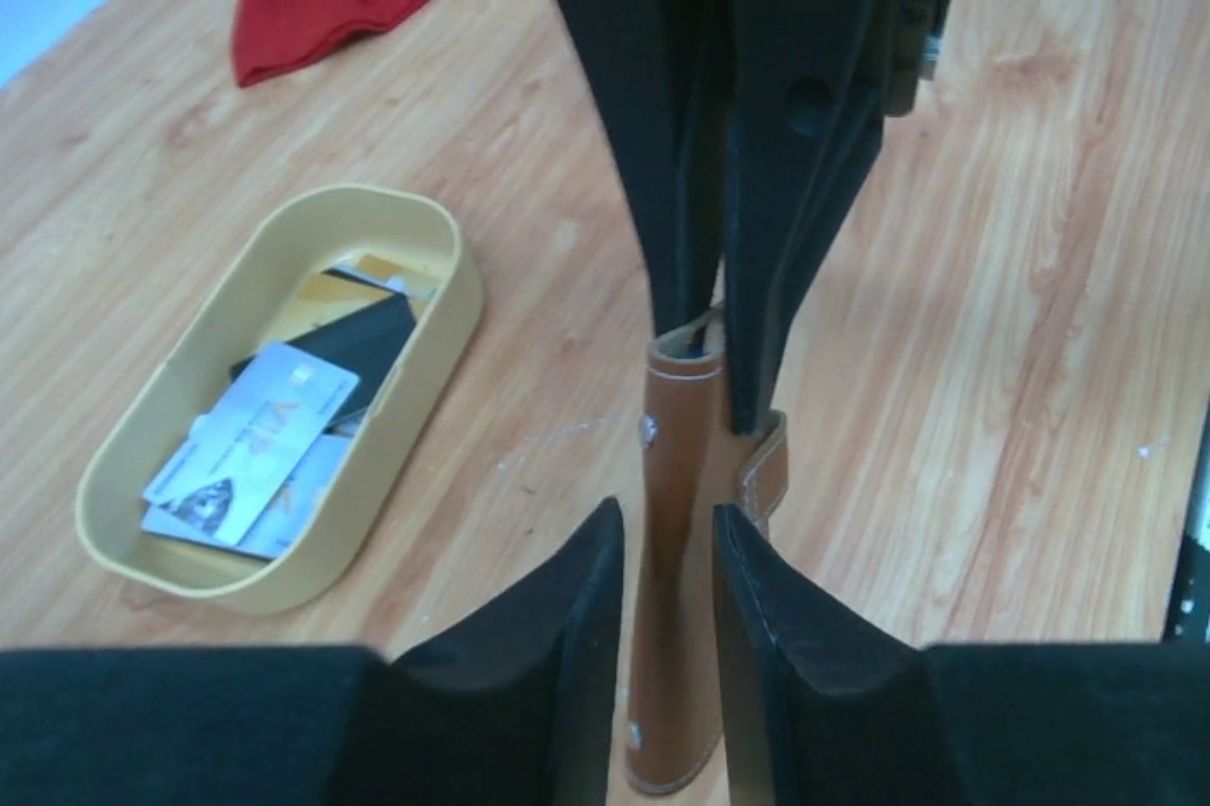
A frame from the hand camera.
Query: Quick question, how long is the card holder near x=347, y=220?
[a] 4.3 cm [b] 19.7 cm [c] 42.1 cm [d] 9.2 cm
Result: [b]
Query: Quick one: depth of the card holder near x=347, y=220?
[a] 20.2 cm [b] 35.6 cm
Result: [b]
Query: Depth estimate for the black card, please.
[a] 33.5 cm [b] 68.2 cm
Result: [a]
